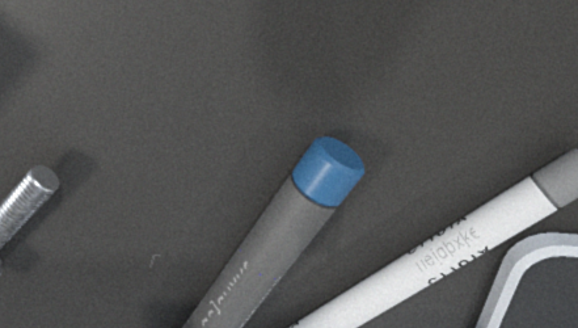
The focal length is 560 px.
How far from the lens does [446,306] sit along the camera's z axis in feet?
0.55

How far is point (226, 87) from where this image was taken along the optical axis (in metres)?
0.13

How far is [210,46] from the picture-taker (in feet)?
0.40

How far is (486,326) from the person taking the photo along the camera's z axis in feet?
0.53

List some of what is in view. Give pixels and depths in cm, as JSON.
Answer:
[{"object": "pen", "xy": [426, 264], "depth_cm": 14.7}, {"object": "marker", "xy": [257, 266], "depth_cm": 14.0}]

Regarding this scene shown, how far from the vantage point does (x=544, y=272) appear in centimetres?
14.9

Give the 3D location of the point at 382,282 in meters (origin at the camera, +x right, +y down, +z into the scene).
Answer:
(0.024, 0.031, 0.152)

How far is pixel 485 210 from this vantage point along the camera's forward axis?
0.468 feet

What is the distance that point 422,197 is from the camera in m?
0.15

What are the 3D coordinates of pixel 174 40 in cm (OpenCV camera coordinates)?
(-2.5, -2.7, 12.2)

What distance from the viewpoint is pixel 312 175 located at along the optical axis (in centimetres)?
12.8
